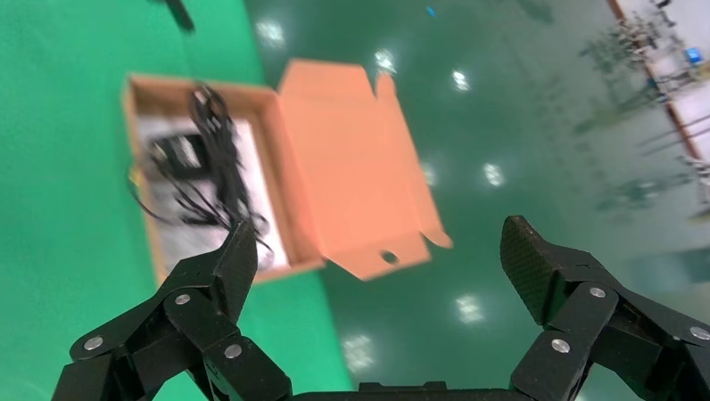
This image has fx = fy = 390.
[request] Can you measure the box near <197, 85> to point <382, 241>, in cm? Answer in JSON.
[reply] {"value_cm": 31.5}
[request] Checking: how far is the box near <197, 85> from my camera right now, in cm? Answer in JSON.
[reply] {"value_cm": 47.9}
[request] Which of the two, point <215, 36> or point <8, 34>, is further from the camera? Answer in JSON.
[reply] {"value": "point <215, 36>"}
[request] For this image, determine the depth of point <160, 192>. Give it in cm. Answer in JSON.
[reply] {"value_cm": 44.2}
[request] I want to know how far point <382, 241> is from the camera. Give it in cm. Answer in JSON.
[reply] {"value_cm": 55.2}
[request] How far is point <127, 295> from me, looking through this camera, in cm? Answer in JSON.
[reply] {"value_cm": 38.5}
